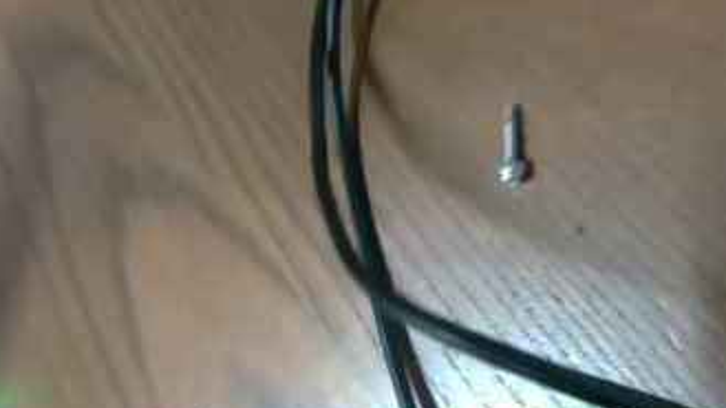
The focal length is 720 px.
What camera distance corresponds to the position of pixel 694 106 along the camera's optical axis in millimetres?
171

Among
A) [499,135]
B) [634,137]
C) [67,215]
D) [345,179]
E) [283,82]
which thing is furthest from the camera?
[67,215]

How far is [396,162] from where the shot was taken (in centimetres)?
22.0

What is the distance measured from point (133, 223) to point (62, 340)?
0.190 ft

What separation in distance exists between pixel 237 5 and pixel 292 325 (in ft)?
0.39

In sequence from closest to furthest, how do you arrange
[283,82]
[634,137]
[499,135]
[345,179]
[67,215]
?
[634,137], [499,135], [345,179], [283,82], [67,215]

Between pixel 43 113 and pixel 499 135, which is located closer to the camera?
pixel 499 135

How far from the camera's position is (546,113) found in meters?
0.19

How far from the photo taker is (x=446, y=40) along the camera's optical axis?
21.6cm

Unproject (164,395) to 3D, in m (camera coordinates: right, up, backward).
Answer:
(-0.068, -0.068, -0.262)

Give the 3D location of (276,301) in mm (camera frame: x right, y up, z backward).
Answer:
(-27, -32, -239)

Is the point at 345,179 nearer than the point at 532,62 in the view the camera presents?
No

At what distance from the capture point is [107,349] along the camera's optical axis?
0.28 m

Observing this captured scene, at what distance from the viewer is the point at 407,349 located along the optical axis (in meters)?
0.21

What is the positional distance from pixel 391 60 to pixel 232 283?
0.09m

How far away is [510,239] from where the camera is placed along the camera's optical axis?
0.19m

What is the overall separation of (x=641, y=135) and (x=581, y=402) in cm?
7.1

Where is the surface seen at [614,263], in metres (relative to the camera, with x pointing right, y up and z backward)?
(0.065, -0.015, -0.177)

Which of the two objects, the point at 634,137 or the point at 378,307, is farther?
the point at 378,307

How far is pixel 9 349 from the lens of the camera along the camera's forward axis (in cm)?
31.6

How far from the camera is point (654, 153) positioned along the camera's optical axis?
17.5cm

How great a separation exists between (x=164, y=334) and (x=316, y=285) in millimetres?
69

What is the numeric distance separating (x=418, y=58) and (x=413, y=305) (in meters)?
0.07
